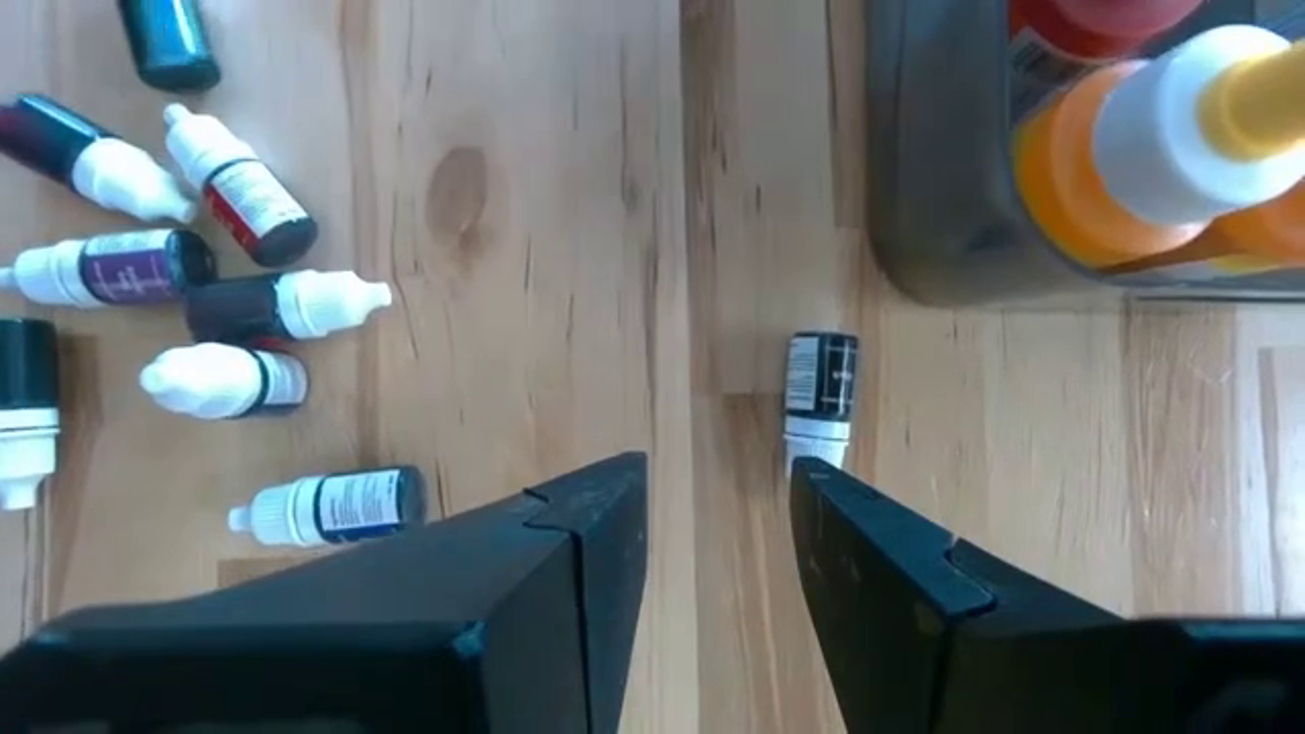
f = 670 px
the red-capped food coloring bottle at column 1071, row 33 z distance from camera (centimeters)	12.3
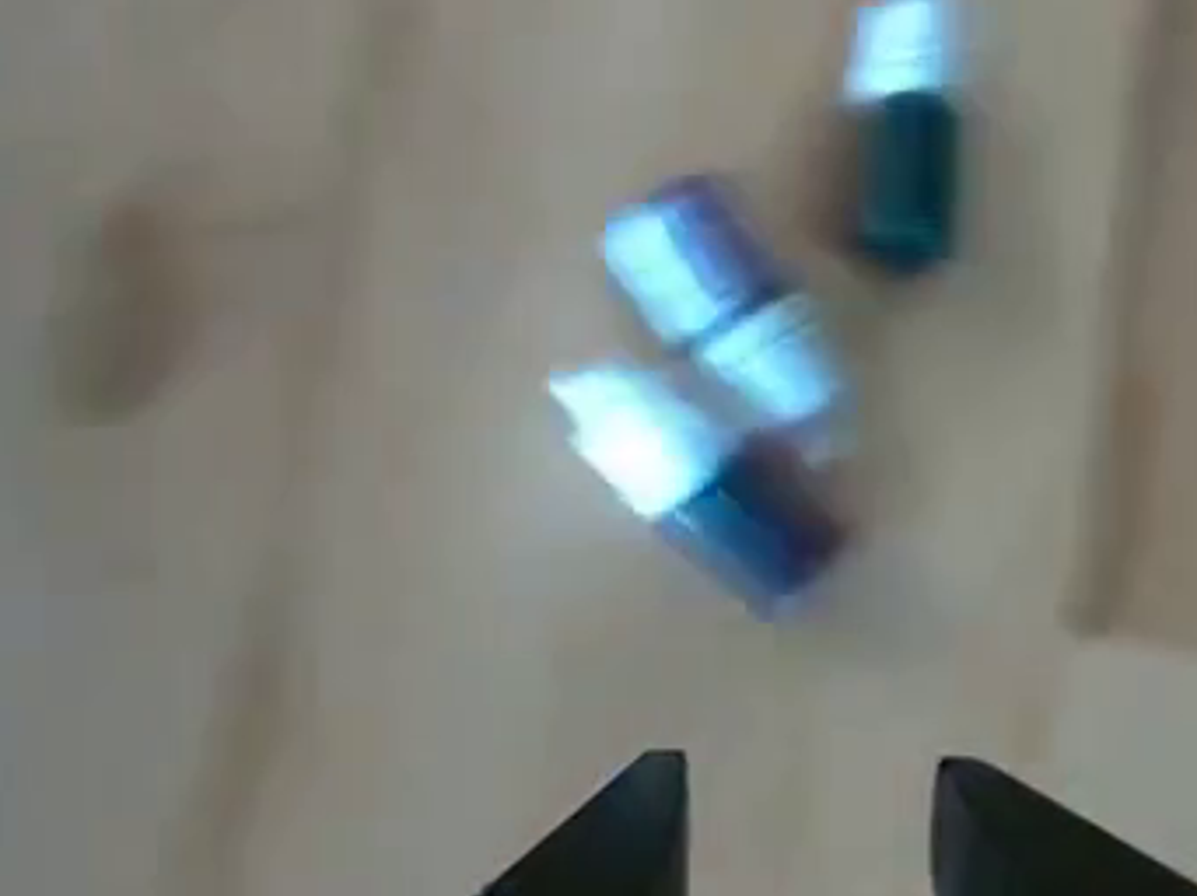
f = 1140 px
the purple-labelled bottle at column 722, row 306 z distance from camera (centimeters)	17.0
